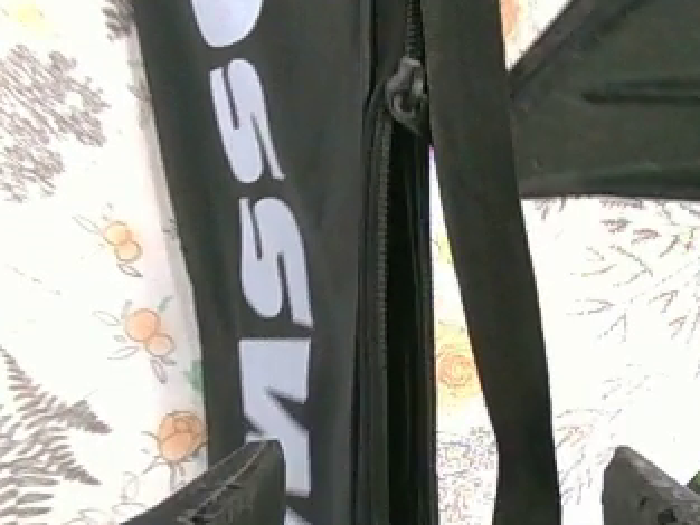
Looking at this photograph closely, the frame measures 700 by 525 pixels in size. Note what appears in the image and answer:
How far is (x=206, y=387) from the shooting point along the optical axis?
13.02 inches

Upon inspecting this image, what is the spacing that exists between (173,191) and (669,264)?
0.23 meters

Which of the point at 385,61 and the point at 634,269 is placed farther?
the point at 634,269

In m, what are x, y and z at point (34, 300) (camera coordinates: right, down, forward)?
(-0.113, 0.015, 0.330)

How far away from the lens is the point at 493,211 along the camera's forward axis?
0.17m

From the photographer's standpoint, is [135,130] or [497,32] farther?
[135,130]

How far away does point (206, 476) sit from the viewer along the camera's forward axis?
0.13m

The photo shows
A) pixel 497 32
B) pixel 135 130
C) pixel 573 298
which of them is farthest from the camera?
pixel 573 298

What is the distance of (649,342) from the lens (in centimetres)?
39.1

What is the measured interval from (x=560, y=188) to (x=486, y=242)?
0.03 metres

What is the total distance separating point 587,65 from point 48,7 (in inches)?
10.02

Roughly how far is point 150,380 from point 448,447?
0.395ft

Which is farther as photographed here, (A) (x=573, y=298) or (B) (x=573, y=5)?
(A) (x=573, y=298)

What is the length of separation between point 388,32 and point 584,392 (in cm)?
23.4

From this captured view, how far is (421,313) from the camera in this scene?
0.601ft

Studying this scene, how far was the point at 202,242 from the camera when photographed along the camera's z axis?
33.2 cm

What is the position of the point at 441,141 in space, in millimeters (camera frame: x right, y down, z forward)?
(19, -24, 176)

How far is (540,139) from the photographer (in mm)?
185

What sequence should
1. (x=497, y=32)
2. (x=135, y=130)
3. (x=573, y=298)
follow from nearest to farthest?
(x=497, y=32) → (x=135, y=130) → (x=573, y=298)

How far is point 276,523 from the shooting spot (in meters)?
0.14

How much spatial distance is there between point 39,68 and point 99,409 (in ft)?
0.44

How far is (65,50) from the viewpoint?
0.36 m

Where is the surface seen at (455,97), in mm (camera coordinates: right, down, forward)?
(21, -33, 176)
